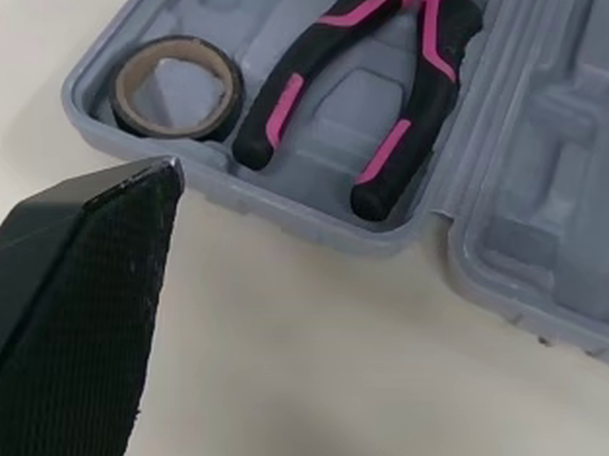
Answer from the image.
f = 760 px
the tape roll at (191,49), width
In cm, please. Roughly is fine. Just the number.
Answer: 4
